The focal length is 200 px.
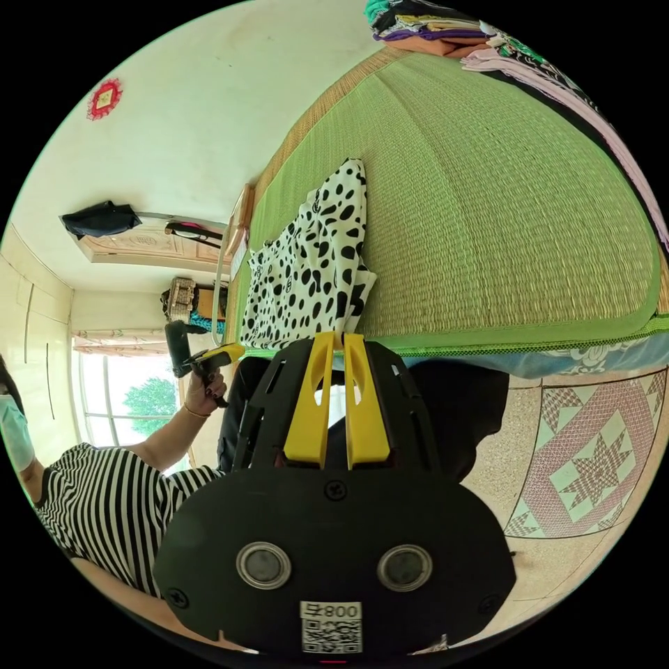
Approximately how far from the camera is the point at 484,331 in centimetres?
13.6

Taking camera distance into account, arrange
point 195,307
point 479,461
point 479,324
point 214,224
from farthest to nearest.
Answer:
point 195,307, point 214,224, point 479,461, point 479,324

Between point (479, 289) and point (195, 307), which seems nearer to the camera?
point (479, 289)

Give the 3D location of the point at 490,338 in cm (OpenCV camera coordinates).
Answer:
(12.5, -0.1, 13.2)

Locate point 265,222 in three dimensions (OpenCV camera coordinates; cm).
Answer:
(-30.6, -48.9, 70.4)

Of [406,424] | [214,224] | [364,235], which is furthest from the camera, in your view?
[214,224]

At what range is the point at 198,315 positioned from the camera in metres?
2.335

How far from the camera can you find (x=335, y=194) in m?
0.302

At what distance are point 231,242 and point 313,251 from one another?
39.12 inches

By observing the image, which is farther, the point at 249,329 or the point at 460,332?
the point at 249,329

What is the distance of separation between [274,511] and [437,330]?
182 mm

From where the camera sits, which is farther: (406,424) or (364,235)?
(364,235)

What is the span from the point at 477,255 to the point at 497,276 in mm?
27

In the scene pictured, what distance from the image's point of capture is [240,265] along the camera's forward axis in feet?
3.242

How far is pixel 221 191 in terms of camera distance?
949 millimetres

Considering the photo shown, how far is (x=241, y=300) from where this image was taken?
0.881 metres

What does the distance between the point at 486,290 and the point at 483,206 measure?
0.091 meters

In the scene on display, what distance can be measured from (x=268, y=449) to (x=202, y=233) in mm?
1845

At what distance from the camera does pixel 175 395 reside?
2.669 m

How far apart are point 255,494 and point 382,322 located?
21.3 cm

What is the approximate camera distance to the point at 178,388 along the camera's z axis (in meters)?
2.694

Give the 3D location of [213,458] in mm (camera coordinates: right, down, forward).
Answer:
(-2315, 2213, 2802)

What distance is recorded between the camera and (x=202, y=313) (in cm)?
237.2
